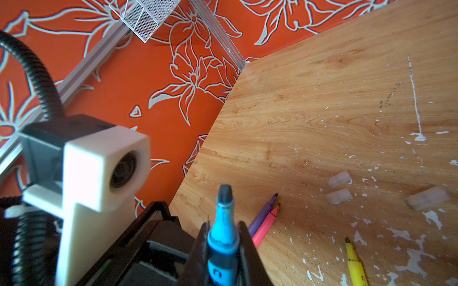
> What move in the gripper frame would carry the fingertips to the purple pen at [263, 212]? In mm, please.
83 mm right / 179 mm down / 159 mm forward
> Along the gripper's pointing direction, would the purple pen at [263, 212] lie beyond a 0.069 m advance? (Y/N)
Y
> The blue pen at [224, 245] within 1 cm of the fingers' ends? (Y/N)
N
